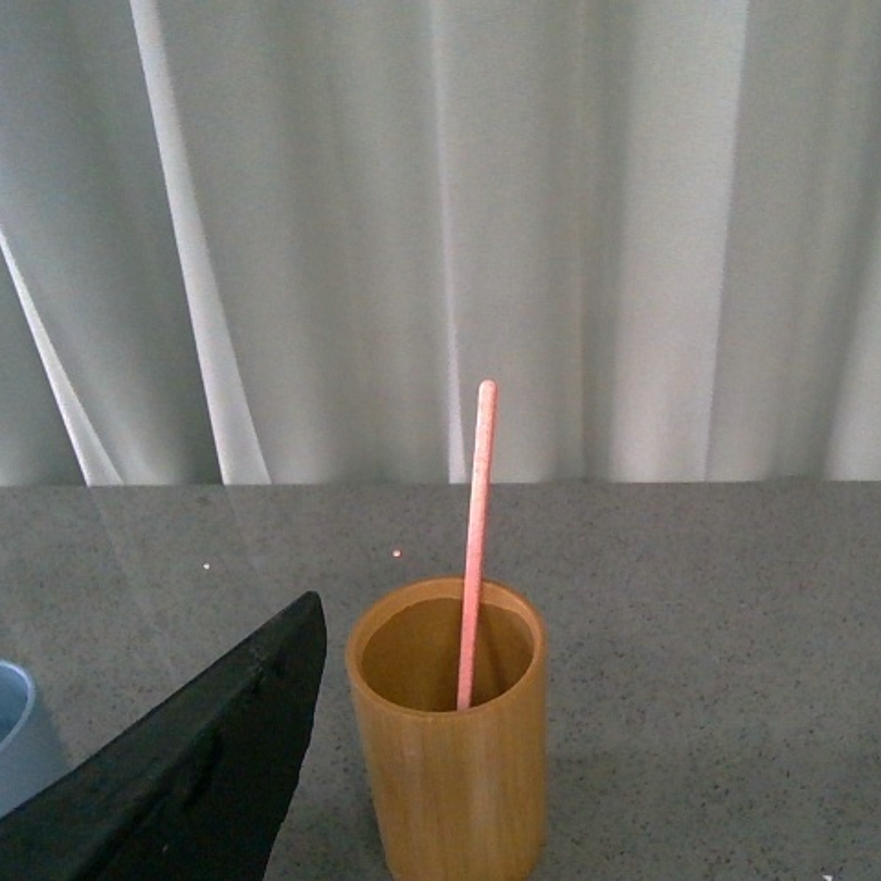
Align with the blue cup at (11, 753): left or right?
Left!
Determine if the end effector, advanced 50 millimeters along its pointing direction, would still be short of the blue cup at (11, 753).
Yep
